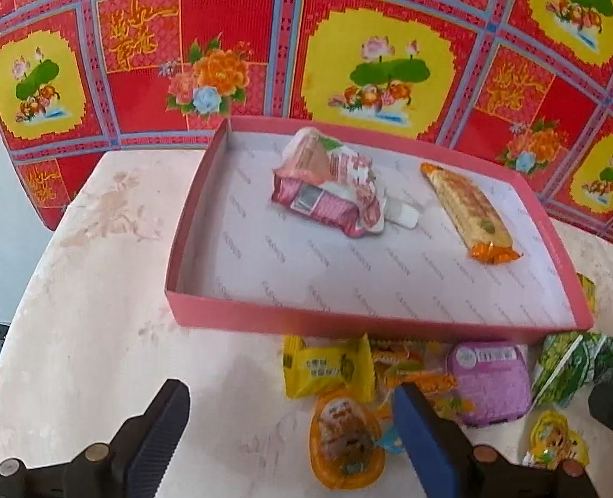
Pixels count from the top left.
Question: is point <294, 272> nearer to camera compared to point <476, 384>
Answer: no

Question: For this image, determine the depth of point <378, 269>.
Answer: 21.1 cm

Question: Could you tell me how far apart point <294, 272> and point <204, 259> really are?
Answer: 5.6 cm

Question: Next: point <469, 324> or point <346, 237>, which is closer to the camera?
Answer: point <469, 324>

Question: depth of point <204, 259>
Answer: 19.7 cm

